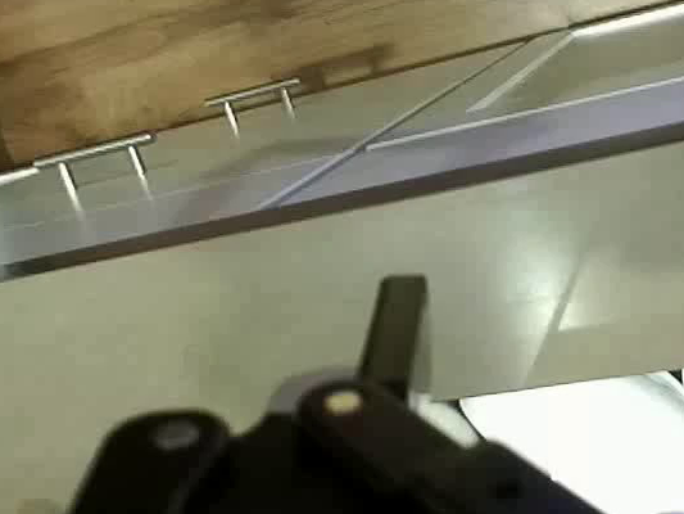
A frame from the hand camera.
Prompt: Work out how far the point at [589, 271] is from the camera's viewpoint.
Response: 376 millimeters

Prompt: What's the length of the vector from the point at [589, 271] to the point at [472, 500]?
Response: 299 millimeters

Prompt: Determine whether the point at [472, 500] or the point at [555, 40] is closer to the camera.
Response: The point at [472, 500]

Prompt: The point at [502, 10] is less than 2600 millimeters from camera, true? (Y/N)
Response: Y

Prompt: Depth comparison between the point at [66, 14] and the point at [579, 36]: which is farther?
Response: The point at [66, 14]

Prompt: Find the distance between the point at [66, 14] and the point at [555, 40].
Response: 783 millimeters

